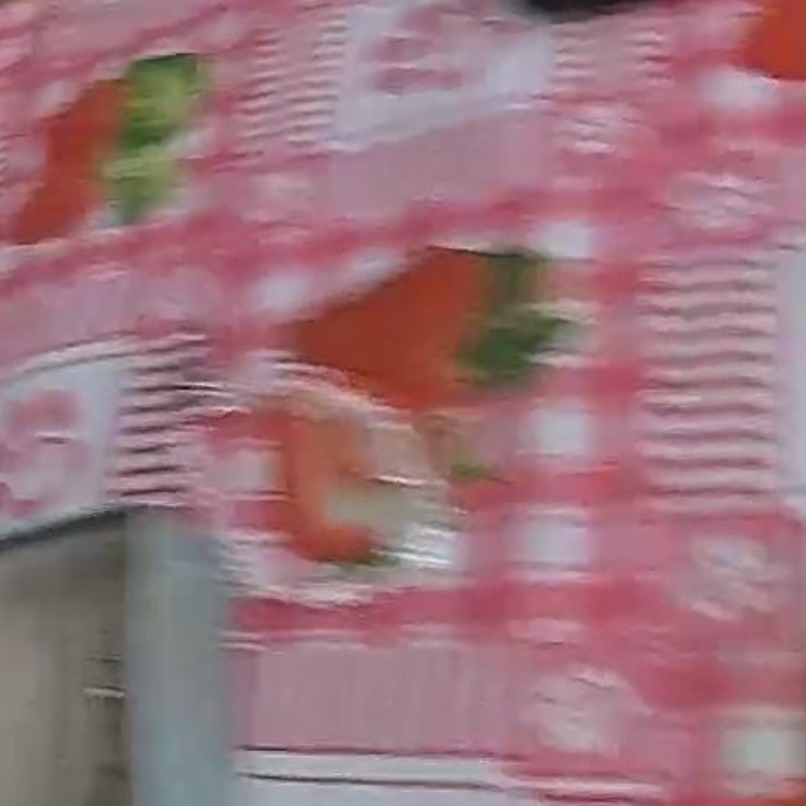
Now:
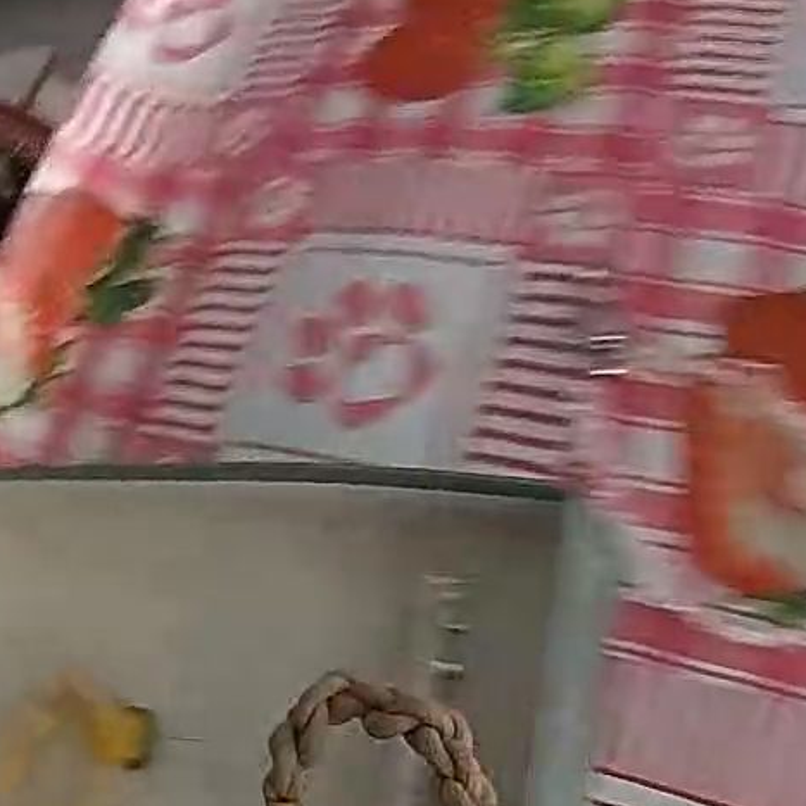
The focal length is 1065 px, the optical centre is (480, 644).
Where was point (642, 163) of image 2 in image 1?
[223, 231]
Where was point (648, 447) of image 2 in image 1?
[246, 466]
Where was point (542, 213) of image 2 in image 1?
[149, 299]
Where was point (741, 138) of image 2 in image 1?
[299, 183]
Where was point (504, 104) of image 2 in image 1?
[117, 218]
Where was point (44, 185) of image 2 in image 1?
out of view
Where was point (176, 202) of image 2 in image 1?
out of view
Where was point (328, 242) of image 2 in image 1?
out of view
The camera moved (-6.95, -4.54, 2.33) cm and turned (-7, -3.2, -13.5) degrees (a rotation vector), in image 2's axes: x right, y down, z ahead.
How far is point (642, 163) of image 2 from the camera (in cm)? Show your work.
Same point in image 1: (223, 231)
Lens distortion: too large to triangulate
Estimated depth ≈ 25.8 cm
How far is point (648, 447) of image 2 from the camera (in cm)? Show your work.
Same point in image 1: (246, 466)
Lens distortion: small
With the camera's turn undone = (246, 466) rotated by (7, 3.2, 13.5) degrees = (365, 288)
Parallax in x = 365 - 648 = -283 px
Pixels from centre = 365 - 480 = -115 px
Depth = (focal length · move right - pixels from centre · move ahead) / parallax = (1065 · (-6.95) - (-115) · 2.33) / (-283) = (-7401.75 - (-267.95)) / (-283) = -7133.8 / (-283) = 25.2 cm
